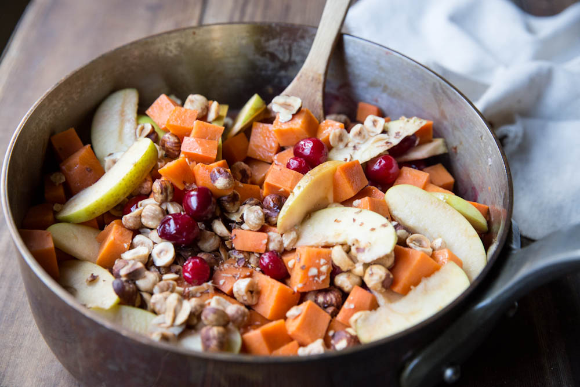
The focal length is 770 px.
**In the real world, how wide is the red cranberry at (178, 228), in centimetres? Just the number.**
1.5

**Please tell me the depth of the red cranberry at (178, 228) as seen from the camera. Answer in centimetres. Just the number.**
39.2

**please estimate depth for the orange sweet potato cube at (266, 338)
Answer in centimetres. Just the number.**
36.3

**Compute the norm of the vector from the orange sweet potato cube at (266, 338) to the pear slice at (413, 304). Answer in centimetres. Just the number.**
7.2

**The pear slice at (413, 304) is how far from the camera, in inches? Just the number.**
14.5

